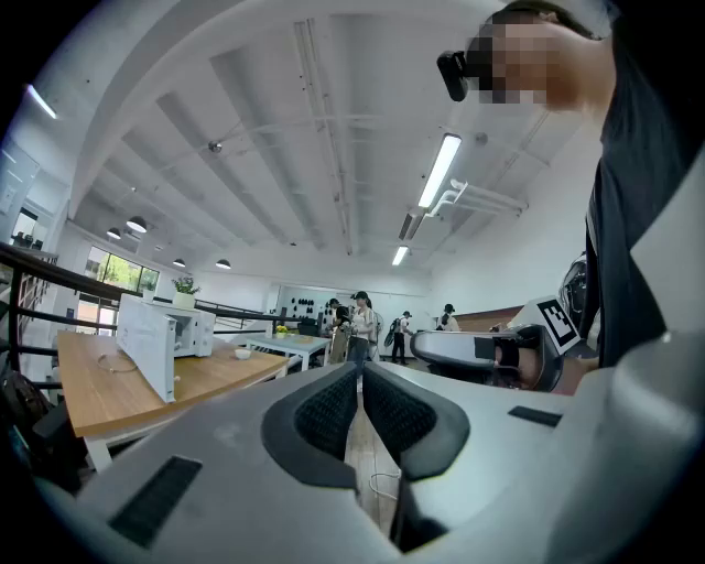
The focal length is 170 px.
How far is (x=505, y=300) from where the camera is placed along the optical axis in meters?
2.196

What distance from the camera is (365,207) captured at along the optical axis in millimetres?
3546

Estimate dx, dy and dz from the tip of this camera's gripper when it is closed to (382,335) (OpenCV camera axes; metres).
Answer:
(0.876, 1.738, 5.156)

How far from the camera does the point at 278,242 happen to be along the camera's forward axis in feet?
20.011

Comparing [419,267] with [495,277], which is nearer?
[495,277]

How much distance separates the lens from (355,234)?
448.8cm

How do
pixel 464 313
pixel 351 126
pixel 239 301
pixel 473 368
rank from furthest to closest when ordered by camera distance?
pixel 239 301
pixel 464 313
pixel 351 126
pixel 473 368

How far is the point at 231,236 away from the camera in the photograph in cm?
529.9

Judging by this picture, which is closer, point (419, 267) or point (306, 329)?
point (306, 329)

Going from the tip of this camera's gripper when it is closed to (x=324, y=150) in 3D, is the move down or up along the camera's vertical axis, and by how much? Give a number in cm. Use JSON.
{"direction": "up", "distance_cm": 200.7}

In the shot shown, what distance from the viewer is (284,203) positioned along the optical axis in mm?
3788

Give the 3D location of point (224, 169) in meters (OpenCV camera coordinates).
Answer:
(-2.810, -2.394, 2.601)

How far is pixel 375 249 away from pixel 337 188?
9.369ft

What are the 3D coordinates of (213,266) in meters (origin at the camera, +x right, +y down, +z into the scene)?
(-6.193, -0.646, 5.928)

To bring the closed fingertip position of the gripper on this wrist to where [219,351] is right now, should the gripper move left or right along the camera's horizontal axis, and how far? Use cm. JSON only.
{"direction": "left", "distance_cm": 90.6}

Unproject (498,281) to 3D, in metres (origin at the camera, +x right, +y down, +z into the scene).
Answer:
(2.504, 0.010, 2.403)

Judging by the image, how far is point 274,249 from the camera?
6.128m

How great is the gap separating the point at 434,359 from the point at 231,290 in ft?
24.756

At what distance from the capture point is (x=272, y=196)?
355.7 cm

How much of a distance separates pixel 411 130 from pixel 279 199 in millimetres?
3286

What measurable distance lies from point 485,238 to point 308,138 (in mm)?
3677

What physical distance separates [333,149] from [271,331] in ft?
8.537

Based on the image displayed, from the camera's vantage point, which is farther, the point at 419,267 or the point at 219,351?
the point at 419,267

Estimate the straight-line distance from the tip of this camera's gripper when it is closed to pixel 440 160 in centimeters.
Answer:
224.8

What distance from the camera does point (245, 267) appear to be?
598.6cm

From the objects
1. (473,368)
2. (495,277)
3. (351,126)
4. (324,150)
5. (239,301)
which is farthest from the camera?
(239,301)

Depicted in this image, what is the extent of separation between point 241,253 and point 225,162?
4382mm
